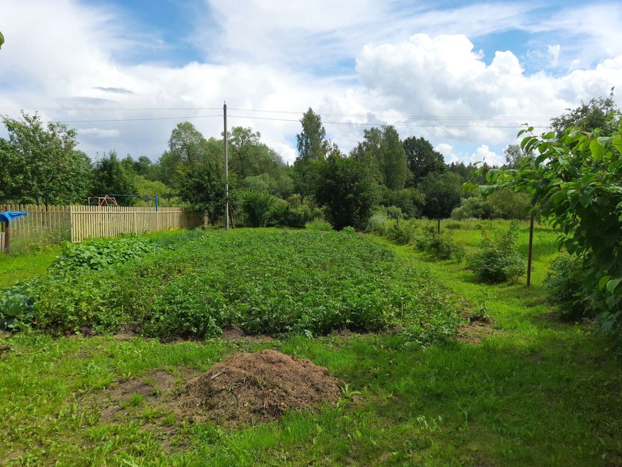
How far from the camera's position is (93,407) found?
3.81m

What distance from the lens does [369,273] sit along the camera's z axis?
897cm

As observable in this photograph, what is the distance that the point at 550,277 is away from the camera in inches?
290

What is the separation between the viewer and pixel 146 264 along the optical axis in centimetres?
998

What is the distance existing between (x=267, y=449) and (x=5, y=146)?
26558 millimetres

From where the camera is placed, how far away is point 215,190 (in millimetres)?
26949

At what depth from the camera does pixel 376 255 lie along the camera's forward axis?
12.6 m

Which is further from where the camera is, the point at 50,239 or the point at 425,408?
the point at 50,239

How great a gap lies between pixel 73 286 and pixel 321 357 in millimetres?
5199

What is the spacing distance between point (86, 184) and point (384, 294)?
26.1m

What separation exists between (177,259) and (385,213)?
20703 mm

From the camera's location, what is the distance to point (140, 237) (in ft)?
52.2

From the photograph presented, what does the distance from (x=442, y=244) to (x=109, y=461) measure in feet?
41.3

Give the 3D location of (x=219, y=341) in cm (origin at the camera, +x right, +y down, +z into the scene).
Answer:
(-131, 154, 553)

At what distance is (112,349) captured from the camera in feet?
17.2

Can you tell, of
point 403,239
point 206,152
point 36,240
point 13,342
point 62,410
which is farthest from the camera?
point 206,152

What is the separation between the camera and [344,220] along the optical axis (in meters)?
29.1

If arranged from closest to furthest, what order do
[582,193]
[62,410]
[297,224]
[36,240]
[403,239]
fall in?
[582,193], [62,410], [36,240], [403,239], [297,224]

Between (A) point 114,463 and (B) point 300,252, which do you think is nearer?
(A) point 114,463

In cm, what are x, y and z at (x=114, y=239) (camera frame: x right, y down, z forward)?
(-727, 22, 1427)

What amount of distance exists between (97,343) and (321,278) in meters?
4.30

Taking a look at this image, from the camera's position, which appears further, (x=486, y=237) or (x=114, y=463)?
(x=486, y=237)

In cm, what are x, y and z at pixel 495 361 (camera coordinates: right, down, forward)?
(232, 160, 493)
